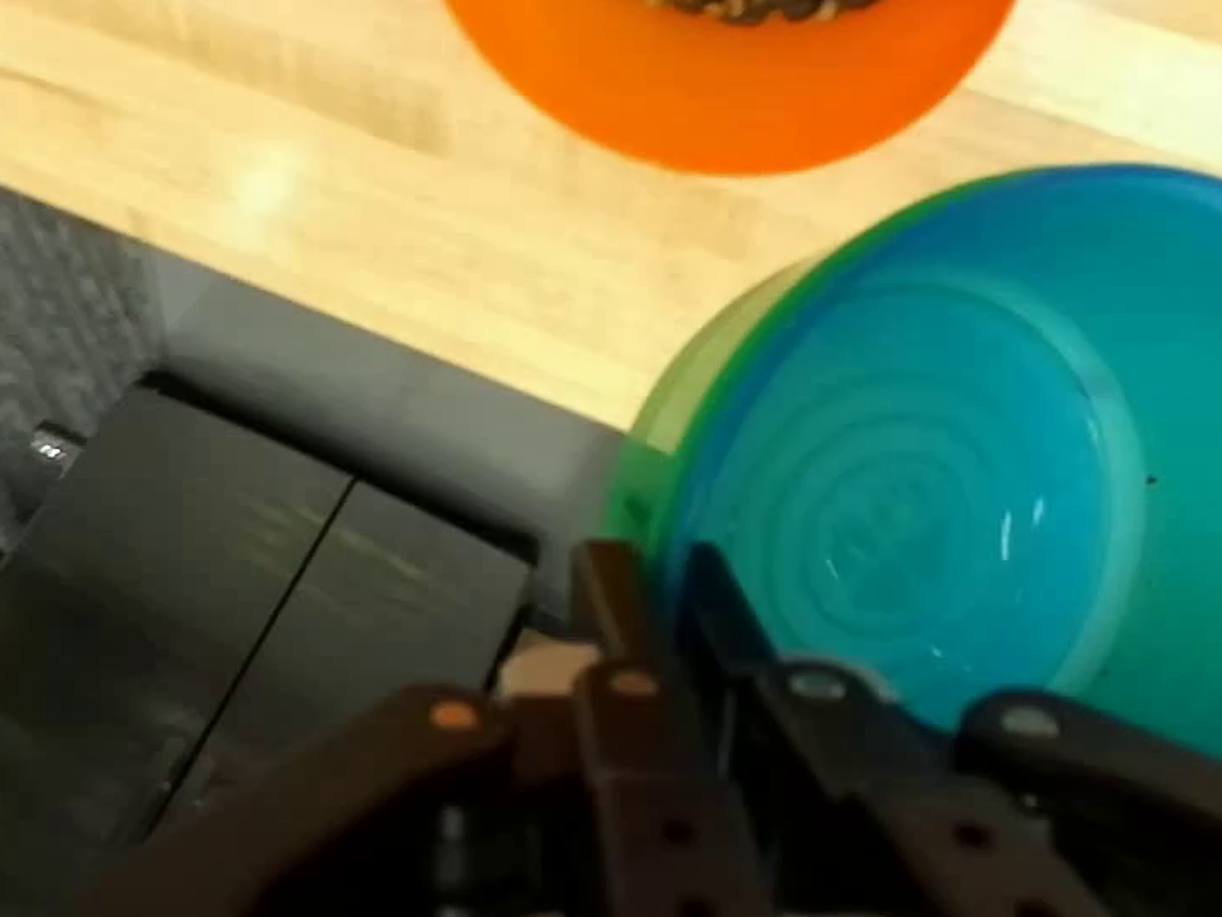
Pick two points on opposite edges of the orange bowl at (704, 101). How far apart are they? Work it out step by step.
Physical span ~ 11.0 cm
Edges: (459, 27), (1000, 27)
Apparent span = 1000 - 459 = 541 px
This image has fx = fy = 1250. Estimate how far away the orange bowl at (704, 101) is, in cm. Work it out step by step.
Depth = focal length * physical span / apparent span = 1250 * 11.0 / 541 = 25.4 cm
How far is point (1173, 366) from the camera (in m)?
0.188
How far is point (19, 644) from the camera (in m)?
2.131
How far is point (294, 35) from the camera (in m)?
0.364
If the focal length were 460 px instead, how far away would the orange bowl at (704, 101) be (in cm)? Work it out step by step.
Depth = focal length * physical span / apparent span = 460 * 11.0 / 541 = 9.4 cm
